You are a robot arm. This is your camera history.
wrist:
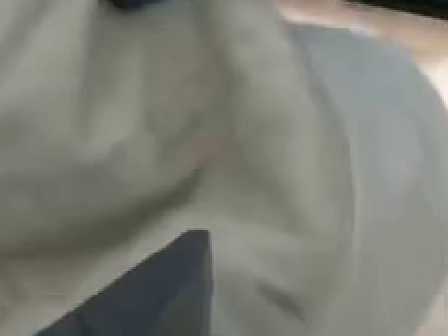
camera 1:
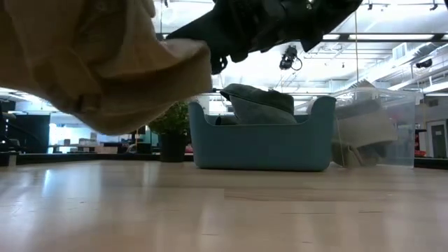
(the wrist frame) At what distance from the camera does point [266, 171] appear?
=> The camera is 0.156 metres from point [266, 171].
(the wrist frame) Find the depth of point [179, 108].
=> It's about 0.162 metres away.
